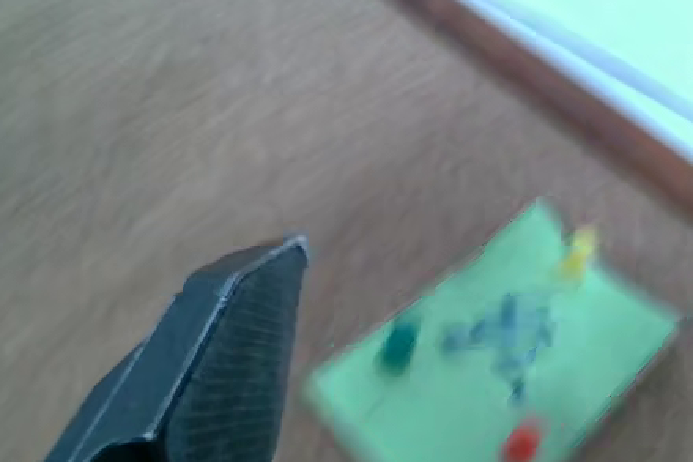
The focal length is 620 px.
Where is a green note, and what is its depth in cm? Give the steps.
Location: (426, 429)
Opposite edges: (411, 304), (572, 450)
Size in the image = sqrt((572 - 411)^2 + (450 - 304)^2) = 217 px
Actual size: about 5.2 cm
Distance = focal length * actual size / size in the image = 620 * 5.2 / 217 = 14.9 cm
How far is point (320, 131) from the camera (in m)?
0.188
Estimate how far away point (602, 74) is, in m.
0.214
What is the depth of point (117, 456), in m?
0.057
